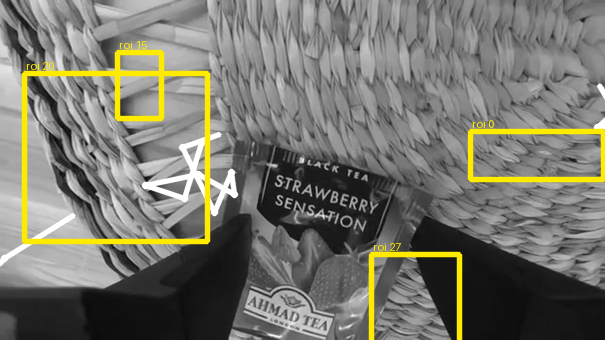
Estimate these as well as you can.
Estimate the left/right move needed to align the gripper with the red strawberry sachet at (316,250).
0.7 cm to the left
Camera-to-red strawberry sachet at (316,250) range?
approximately 9.2 cm
